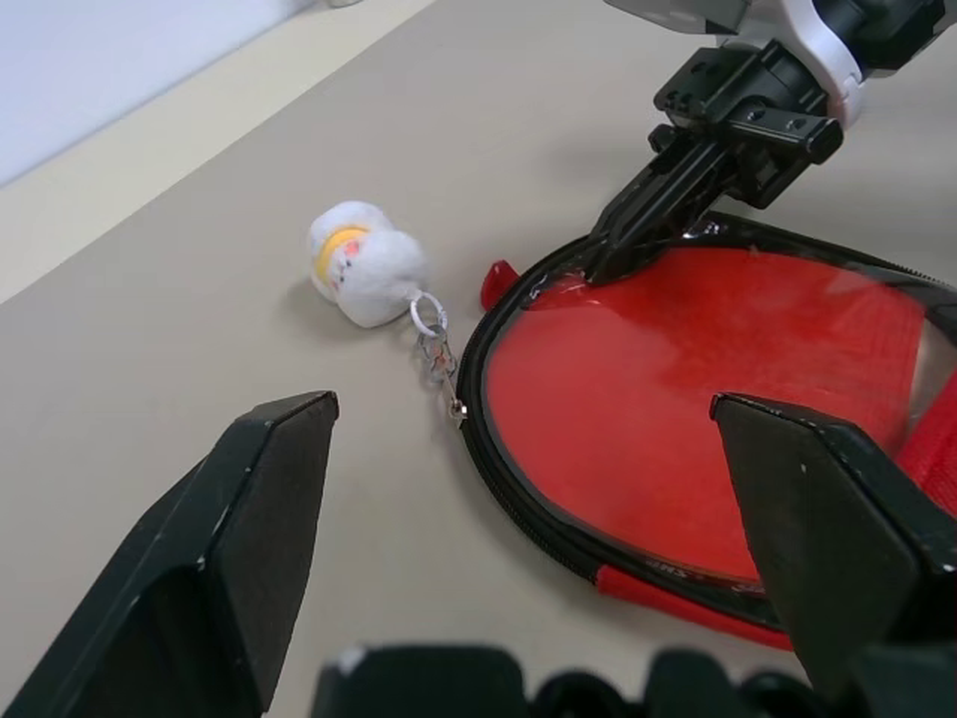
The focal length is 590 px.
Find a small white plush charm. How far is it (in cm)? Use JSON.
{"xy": [370, 268], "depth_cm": 26.1}
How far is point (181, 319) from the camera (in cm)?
32.2
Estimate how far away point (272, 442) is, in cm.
7.4
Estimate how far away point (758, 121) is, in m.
0.207
